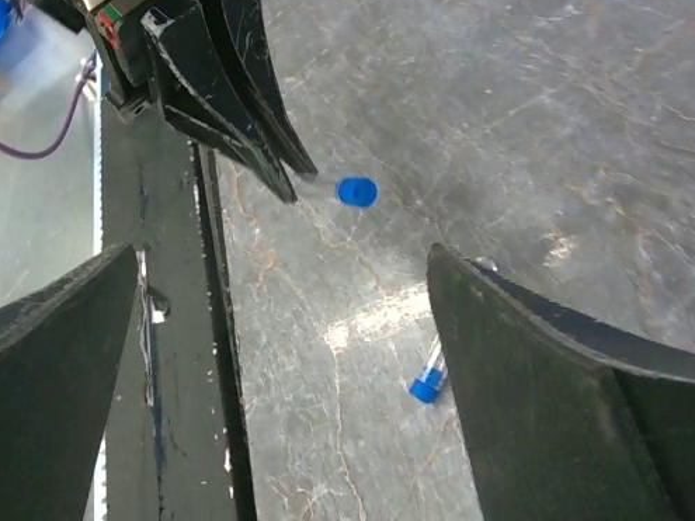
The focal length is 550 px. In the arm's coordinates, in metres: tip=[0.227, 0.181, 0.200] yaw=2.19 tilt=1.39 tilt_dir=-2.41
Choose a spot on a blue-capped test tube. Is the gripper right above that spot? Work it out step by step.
Blue-capped test tube: pixel (426, 388)
Going straight down, the gripper lands at: (473, 365)
Error right in the picture ≈ -0.026 m
Error up in the picture ≈ -0.010 m
Picture right, in the arm's axes = (cos(yaw), sin(yaw)) = (cos(2.19), sin(2.19)) = (-0.580, 0.814)
Picture up, in the arm's axes = (-sin(yaw), cos(yaw)) = (-0.814, -0.580)
Move = error right × picture right + error up × picture up = -0.026 × (-0.580, 0.814) + (-0.010) × (-0.814, -0.580) = (0.023, -0.015) m
Goal = tip + move = (0.227, 0.181) + (0.023, -0.015) = (0.250, 0.166) m
Distance to move = √(0.023² + (-0.015)²) = 0.027 m
Lined up (within 0.02 m)? 0.027 ≥ 0.02, so no
